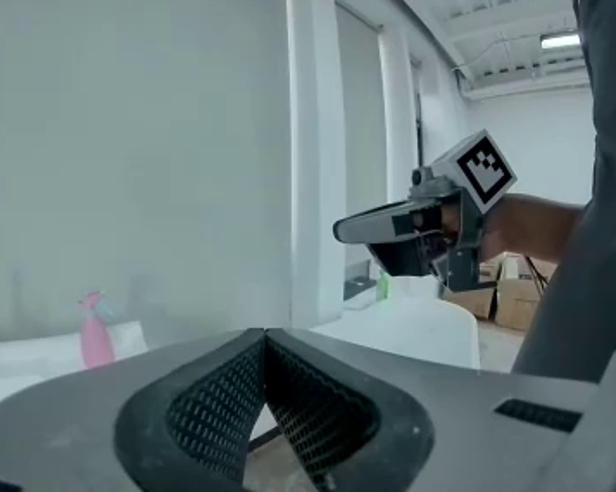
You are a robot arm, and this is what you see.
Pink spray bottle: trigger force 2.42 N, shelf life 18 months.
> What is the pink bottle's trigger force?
2.42 N
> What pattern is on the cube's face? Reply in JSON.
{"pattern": "black and white square marker"}
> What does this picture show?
A gripper's closed jaws fill the foreground of a white-walled room, while a person at the right holds a handheld device with a marker cube on it.
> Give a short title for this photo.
Handheld gripper in a white room
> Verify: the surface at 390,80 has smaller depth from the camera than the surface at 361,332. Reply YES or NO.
NO.
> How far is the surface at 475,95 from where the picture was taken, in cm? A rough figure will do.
281
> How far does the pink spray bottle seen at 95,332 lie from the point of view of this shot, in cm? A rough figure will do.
51
